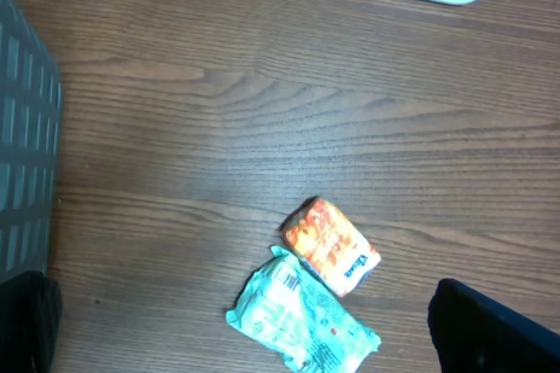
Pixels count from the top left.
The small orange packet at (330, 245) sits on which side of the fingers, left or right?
right
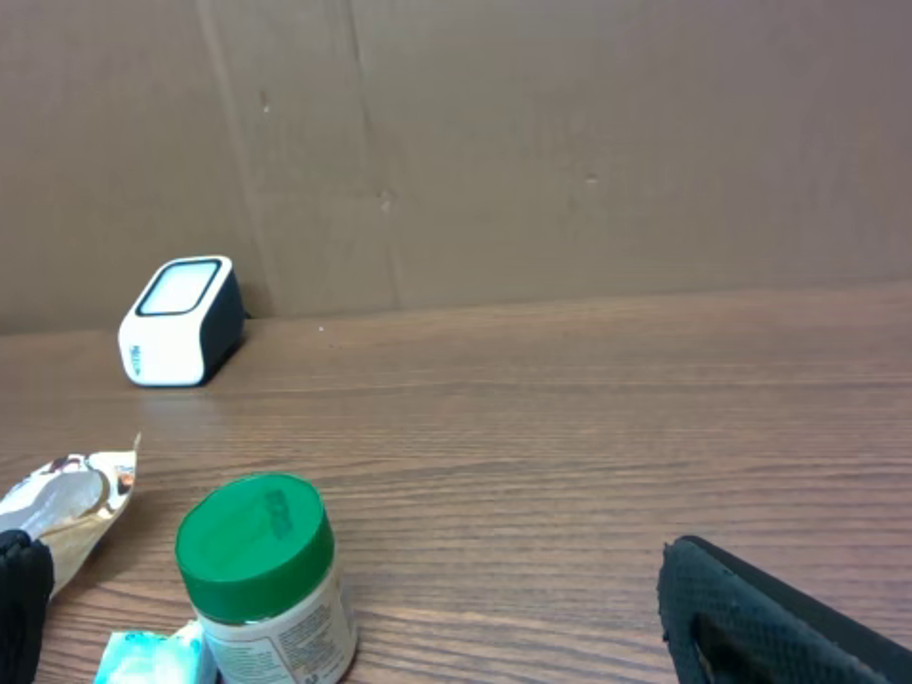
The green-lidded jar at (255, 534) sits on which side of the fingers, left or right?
left
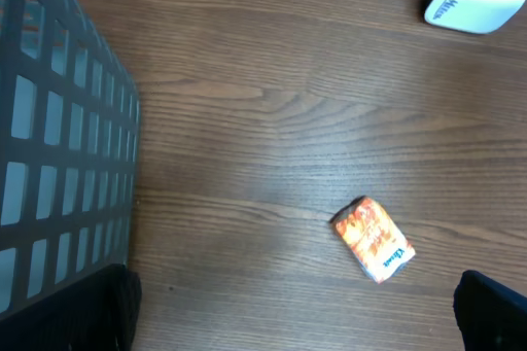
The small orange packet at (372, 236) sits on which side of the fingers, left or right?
right
